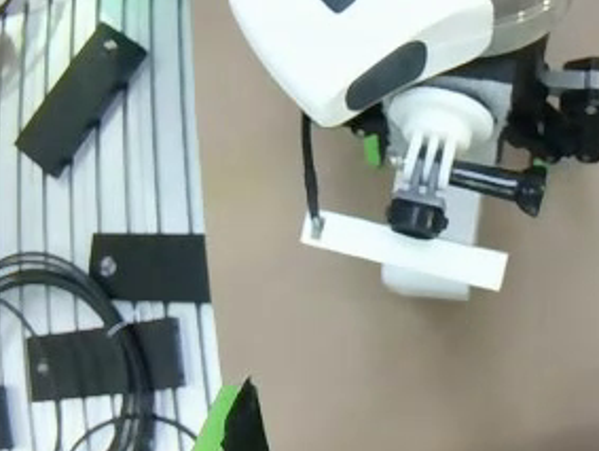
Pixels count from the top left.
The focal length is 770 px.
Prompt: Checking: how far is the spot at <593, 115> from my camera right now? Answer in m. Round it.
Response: 0.33 m

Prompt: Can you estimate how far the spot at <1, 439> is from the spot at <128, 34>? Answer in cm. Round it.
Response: 41 cm

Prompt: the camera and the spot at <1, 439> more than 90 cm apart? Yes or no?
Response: no

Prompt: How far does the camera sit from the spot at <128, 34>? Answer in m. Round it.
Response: 0.74 m

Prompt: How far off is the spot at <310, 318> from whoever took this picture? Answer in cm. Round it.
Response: 48 cm

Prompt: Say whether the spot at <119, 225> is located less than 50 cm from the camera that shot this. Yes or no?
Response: no

